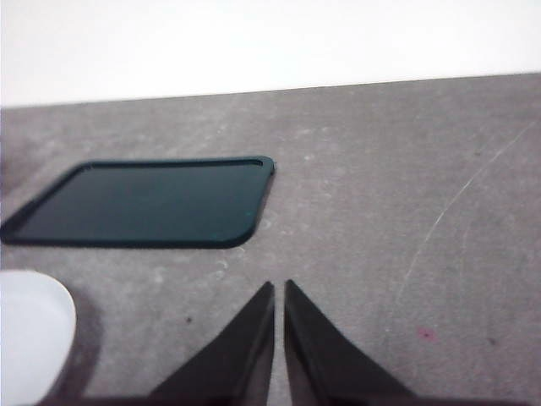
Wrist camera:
**Do I correct left or right to get aligned with the flat black tray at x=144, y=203? Reply in plain English.**
In the photo, the flat black tray is found to the left of the gripper.

**how far r the fingers from the grey round plate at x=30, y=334
Reply in plain English.**
The straight-line distance between the gripper tips and the grey round plate is 237 mm.

**Along the gripper's pointing direction, how far is the fingertip plane from the flat black tray? Reply in plain English.**
The approach depth from the fingertips to the flat black tray is about 272 mm.

